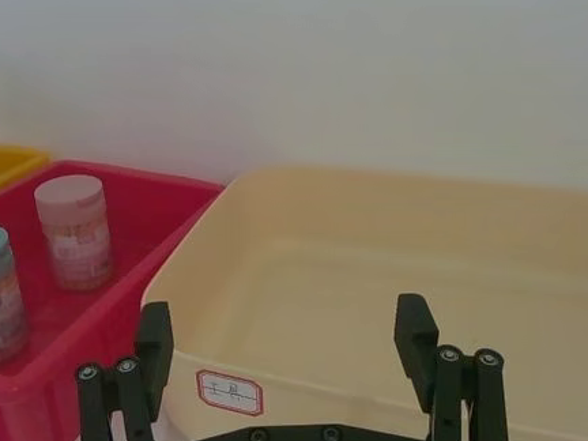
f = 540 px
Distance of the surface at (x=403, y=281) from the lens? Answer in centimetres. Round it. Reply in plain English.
The estimated depth of the surface at (x=403, y=281) from the camera is 45 cm.

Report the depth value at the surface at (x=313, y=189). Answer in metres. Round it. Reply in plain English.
Measured from the camera, the surface at (x=313, y=189) is 0.47 m away.

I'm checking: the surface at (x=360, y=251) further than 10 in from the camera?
yes

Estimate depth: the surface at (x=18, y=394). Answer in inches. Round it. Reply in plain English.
In this image, the depth of the surface at (x=18, y=394) is roughly 9 in.

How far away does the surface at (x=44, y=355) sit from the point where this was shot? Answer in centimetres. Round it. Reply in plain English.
The estimated depth of the surface at (x=44, y=355) from the camera is 25 cm.

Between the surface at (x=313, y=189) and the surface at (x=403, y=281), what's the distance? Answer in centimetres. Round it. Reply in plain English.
The vector from the surface at (x=313, y=189) to the surface at (x=403, y=281) has a length of 11 cm.

